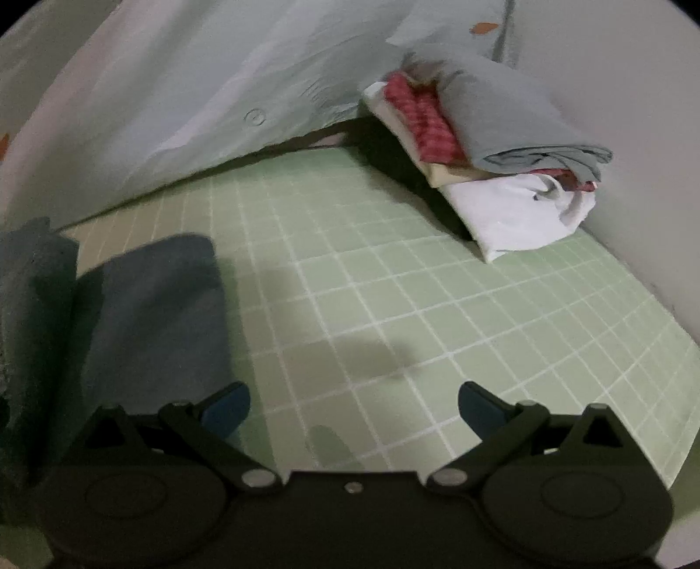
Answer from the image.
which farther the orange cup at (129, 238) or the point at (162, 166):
no orange cup visible
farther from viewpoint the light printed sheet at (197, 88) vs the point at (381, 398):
the light printed sheet at (197, 88)
